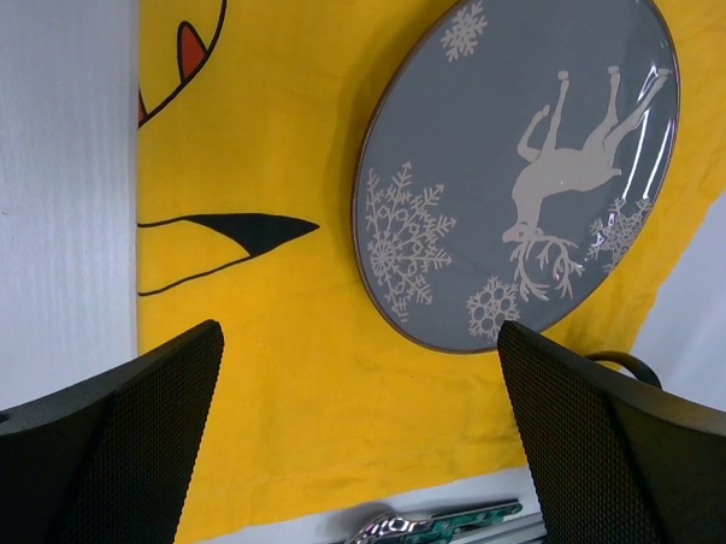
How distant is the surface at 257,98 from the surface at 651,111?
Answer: Around 0.225 meters.
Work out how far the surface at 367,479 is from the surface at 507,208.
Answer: Around 0.215 meters.
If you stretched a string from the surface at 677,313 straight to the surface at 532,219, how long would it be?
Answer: Around 0.230 meters.
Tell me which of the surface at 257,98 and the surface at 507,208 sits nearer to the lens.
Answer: The surface at 257,98.
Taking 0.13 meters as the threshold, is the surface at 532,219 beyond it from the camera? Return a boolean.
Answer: True
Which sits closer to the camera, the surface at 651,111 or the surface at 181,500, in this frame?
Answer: The surface at 181,500.
